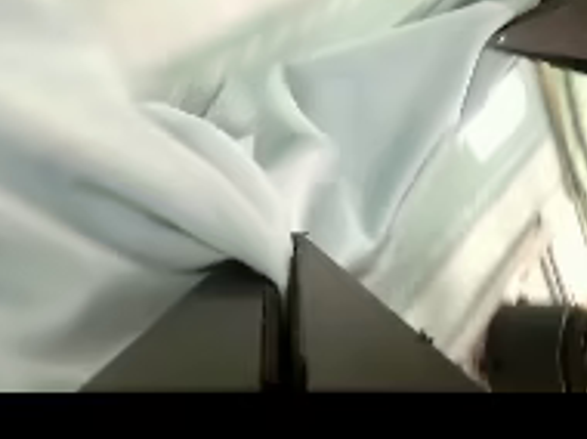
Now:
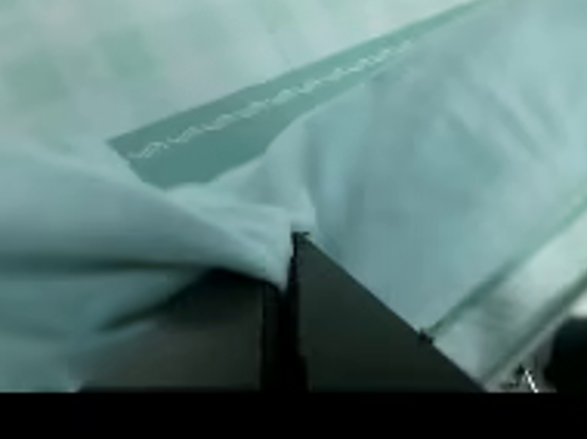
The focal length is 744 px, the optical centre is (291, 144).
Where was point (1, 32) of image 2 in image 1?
out of view
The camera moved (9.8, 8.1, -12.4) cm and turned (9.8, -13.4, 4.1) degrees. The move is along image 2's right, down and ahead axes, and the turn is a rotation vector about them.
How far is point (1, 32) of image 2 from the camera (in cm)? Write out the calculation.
Match in image 1: out of view, so can't triangulate
Depth by eye ≈ 52.7 cm
